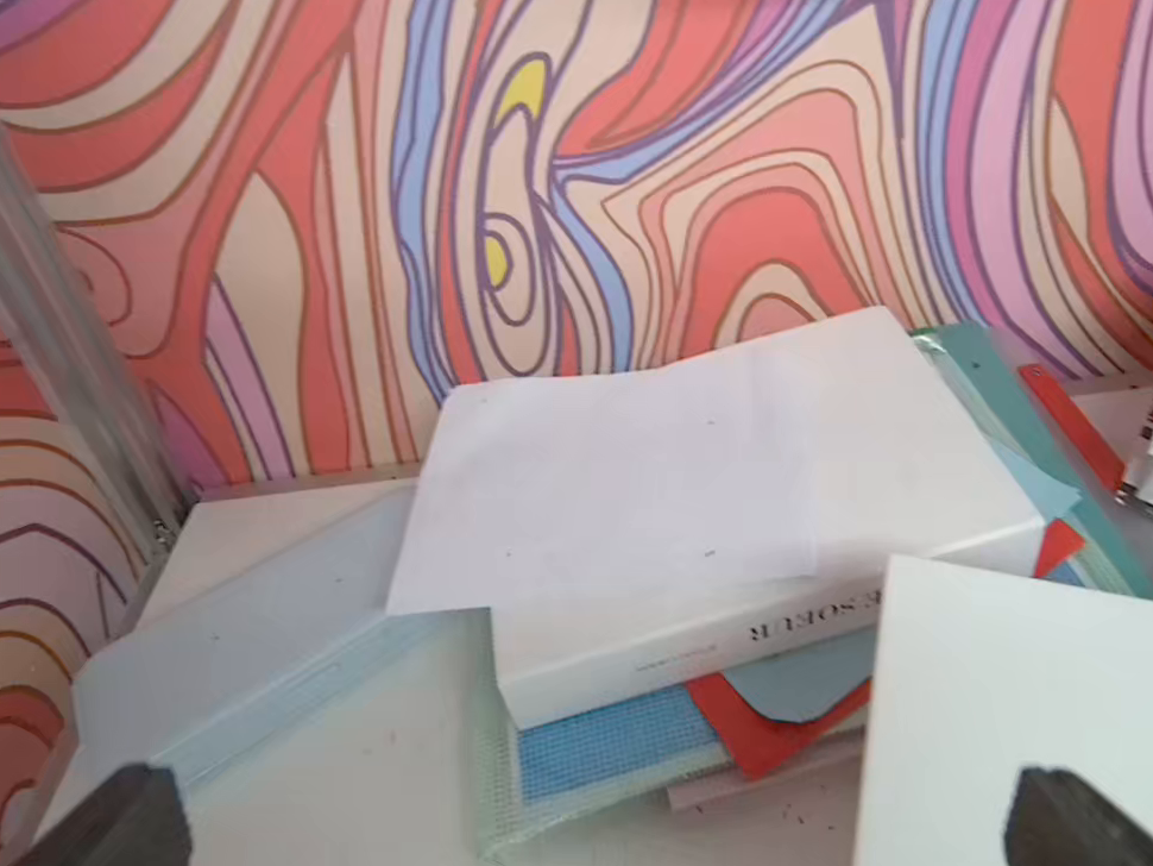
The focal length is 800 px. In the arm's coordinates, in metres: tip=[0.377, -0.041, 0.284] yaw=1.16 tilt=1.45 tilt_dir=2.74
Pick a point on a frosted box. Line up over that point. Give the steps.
Frosted box: pixel (254, 640)
Going straight down, the gripper lands: below the picture
Offset right in the picture ≈ -0.220 m
Offset up in the picture ≈ 0.223 m
Picture right, in the arm's axes = (cos(yaw), sin(yaw)) = (cos(1.16), sin(1.16)) = (0.399, 0.917)
Picture up, in the arm's axes = (-sin(yaw), cos(yaw)) = (-0.917, 0.399)
Move = offset right × picture right + offset up × picture up = -0.220 × (0.399, 0.917) + 0.223 × (-0.917, 0.399) = (-0.292, -0.113) m
Goal = tip + move = (0.377, -0.041) + (-0.292, -0.113) = (0.085, -0.154) m
Distance to move = √((-0.292)² + (-0.113)²) = 0.313 m
Already lined up (within 0.02 m)? 0.313 ≥ 0.02, so no
